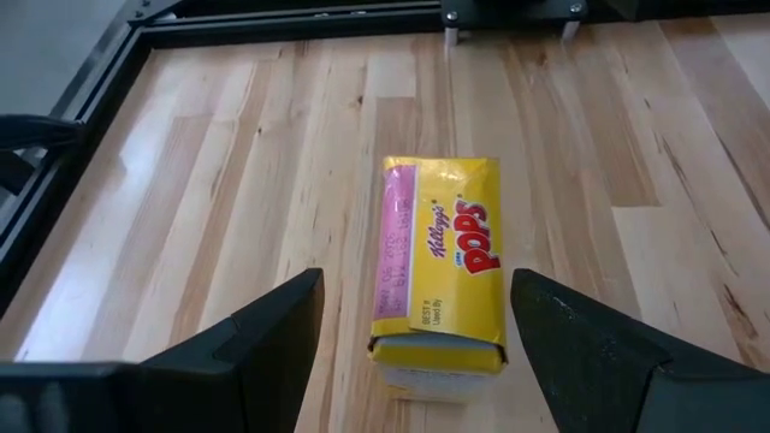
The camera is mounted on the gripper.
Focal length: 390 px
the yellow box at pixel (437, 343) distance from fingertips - 0.6 in
